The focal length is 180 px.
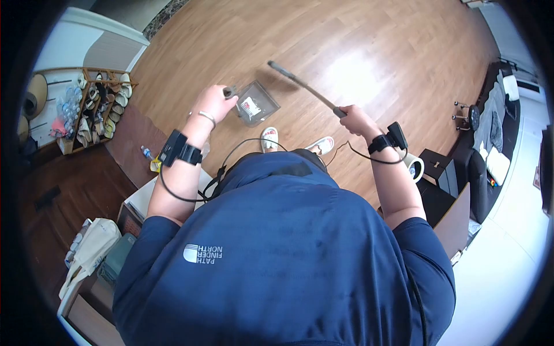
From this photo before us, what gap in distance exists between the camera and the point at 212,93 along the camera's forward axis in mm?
340

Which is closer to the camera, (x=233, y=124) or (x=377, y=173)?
(x=377, y=173)

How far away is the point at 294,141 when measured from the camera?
4.513ft

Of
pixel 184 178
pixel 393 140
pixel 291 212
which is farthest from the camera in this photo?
pixel 393 140

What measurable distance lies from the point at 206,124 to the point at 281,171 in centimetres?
18.7

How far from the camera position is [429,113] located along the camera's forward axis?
54.26 inches

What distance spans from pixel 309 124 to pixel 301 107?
0.148 metres

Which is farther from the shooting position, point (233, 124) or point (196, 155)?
point (233, 124)

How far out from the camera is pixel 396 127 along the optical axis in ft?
1.202

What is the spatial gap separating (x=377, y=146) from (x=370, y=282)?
1.077ft

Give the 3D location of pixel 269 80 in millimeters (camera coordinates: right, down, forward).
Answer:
(-108, -650, 1167)

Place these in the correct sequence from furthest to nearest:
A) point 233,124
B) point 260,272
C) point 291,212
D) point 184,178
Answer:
point 233,124
point 184,178
point 291,212
point 260,272

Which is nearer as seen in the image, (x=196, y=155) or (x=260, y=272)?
(x=260, y=272)

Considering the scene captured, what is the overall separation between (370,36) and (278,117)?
1164 mm

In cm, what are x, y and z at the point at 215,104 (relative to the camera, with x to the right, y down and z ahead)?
(-15.1, -14.1, 34.4)

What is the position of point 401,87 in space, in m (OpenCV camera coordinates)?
(1.110, -0.787, 1.284)

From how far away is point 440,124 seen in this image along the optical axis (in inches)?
57.21

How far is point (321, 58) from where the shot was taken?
118.8cm

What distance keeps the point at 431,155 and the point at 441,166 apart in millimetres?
262

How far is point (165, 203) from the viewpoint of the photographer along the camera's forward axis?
275mm

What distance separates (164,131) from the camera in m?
1.240

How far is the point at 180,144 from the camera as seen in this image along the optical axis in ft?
0.942

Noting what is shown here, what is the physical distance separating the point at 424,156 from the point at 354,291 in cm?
193.3
